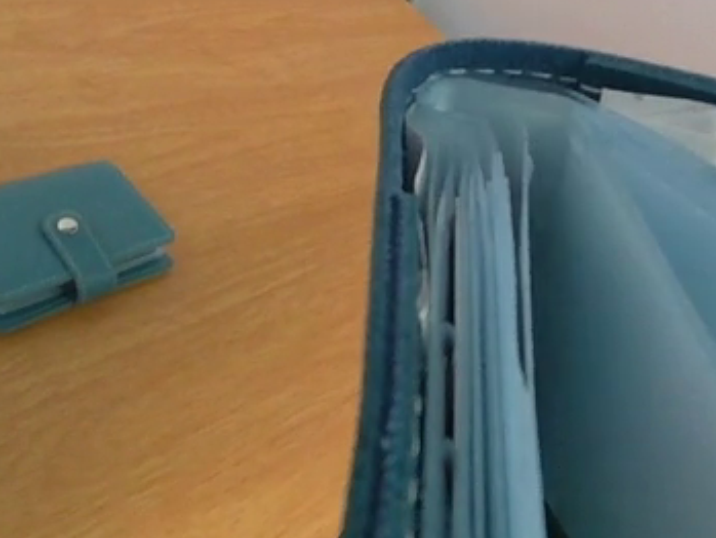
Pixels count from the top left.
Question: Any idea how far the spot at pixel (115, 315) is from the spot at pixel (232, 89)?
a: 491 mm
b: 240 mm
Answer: b

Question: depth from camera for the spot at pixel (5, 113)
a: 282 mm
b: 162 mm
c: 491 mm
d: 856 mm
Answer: c

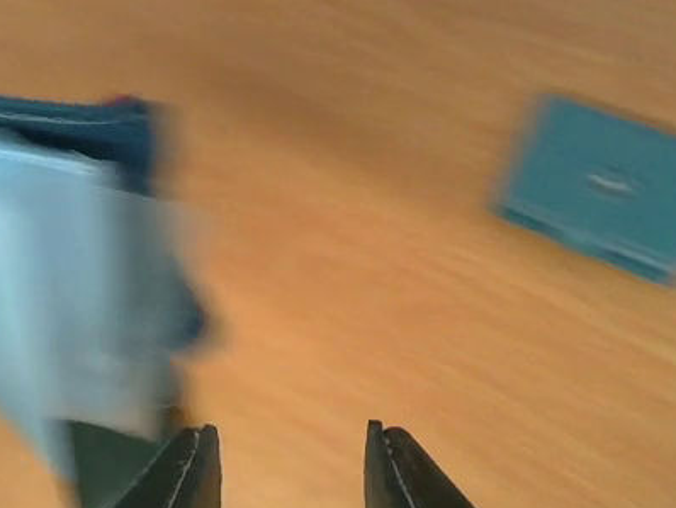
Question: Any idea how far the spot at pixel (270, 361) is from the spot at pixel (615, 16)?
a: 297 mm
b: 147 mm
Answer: a

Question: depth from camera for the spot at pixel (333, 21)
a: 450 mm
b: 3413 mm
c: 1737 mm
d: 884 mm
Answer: a

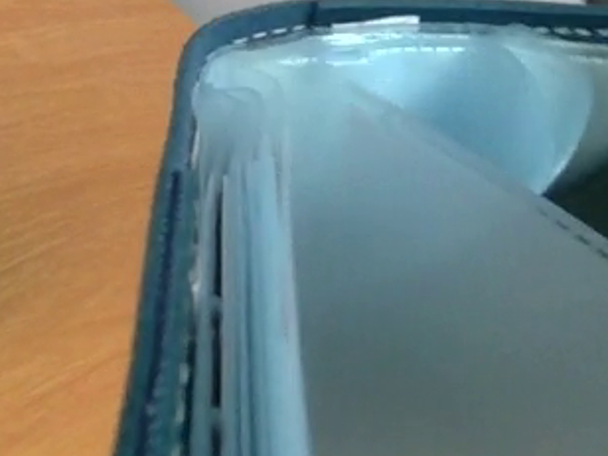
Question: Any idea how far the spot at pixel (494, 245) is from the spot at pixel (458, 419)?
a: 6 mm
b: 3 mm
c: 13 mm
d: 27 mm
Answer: d

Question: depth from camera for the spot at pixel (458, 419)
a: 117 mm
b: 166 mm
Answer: a

